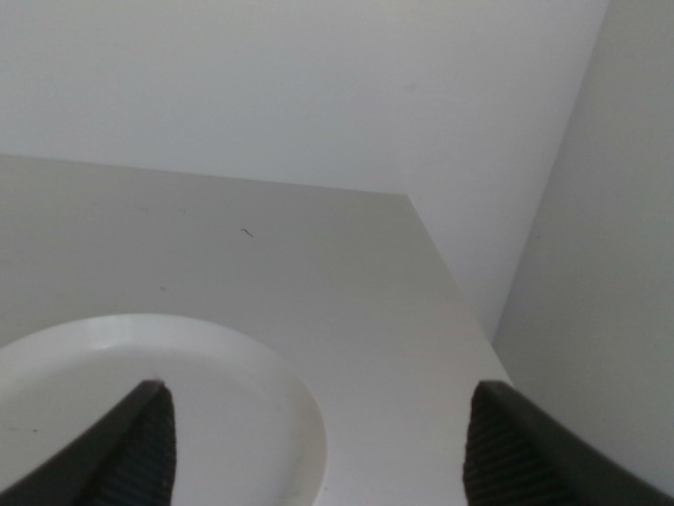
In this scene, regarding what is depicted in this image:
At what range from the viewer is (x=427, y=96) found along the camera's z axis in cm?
61.8

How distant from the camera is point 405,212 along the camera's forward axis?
63.1 cm

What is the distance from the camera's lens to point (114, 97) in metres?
0.573

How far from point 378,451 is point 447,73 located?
393 millimetres

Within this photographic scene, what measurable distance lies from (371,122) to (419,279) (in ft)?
0.605

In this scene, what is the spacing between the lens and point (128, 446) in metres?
0.086

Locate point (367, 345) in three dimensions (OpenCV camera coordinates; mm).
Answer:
(20, 61, 423)

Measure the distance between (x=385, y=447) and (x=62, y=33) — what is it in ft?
1.445

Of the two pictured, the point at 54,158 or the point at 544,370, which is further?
the point at 544,370

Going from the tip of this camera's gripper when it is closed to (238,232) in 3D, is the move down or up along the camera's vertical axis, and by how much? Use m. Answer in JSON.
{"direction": "up", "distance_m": 0.049}

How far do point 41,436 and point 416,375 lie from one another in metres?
0.219

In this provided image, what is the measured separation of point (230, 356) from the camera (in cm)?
37.3

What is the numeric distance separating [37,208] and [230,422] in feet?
0.932

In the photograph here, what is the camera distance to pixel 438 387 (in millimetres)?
398

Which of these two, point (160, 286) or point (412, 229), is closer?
point (160, 286)

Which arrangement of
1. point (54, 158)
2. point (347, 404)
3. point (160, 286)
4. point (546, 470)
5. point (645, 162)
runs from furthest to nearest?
point (54, 158)
point (645, 162)
point (160, 286)
point (347, 404)
point (546, 470)

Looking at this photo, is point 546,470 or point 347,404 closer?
point 546,470

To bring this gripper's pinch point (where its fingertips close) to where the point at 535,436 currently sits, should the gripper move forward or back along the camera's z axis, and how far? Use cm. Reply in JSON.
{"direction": "back", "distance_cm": 2.4}

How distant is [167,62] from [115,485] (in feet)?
1.766

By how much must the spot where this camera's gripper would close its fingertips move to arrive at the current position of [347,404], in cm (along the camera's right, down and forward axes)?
(0.8, 5.6, 25.0)

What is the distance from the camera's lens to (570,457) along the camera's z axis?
0.089m

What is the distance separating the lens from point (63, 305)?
404 millimetres

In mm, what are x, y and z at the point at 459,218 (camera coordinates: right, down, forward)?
(131, -37, 693)

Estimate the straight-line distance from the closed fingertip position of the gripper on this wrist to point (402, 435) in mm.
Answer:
249

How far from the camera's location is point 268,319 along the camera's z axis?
0.430 metres

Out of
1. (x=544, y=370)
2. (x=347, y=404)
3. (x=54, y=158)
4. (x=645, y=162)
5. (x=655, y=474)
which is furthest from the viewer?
(x=544, y=370)

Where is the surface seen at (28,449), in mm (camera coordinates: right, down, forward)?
(-148, 94, 298)
